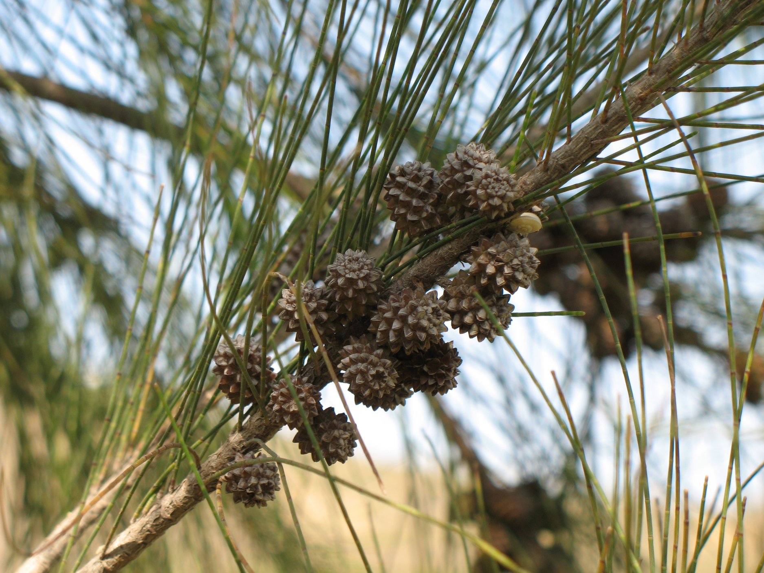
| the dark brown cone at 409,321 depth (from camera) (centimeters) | 16 |
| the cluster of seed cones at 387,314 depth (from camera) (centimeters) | 17 |
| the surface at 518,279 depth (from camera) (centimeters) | 16 |
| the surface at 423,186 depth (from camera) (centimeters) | 17 |
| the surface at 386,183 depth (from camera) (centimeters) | 18 |
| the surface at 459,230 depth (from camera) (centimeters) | 17 |
